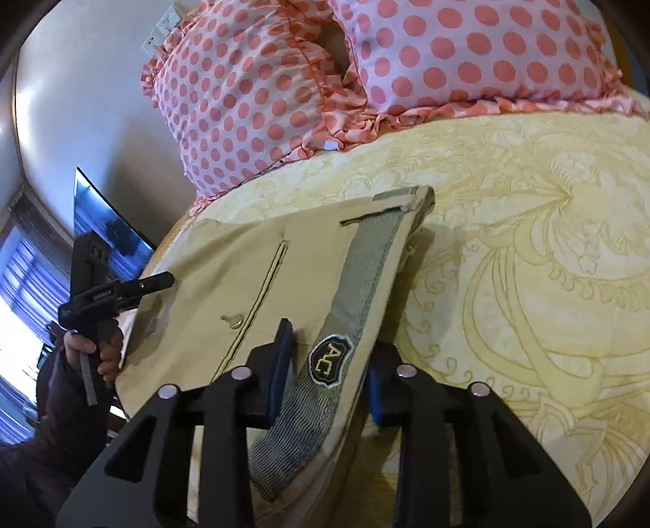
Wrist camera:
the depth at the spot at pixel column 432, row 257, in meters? 0.133 meters
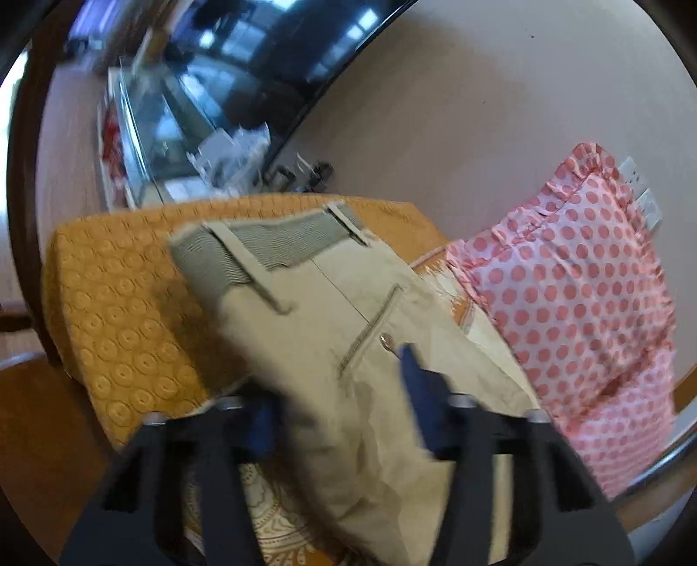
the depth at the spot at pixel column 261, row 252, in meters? 0.141 meters
